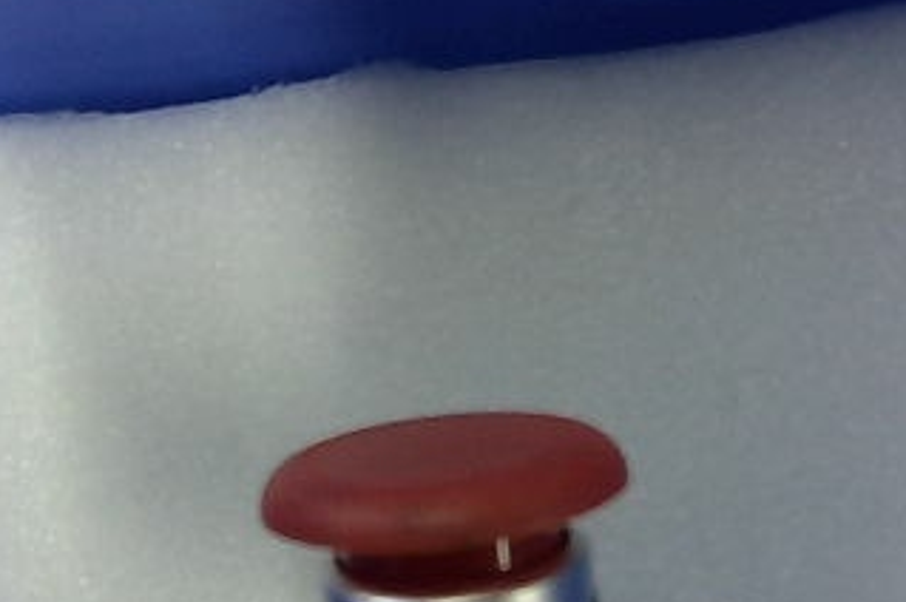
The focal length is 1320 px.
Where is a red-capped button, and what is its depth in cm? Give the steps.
Location: (453, 481)
Edge pixels: (261, 502), (626, 469)
Apparent size = sqrt((626 - 261)^2 + (502 - 469)^2) = 366 px
True size ≈ 4.4 cm
Depth = focal length * true size / apparent size = 1320 * 4.4 / 366 = 15.9 cm
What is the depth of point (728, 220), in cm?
19.4
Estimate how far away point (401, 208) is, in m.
0.194
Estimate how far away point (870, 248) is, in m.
0.193
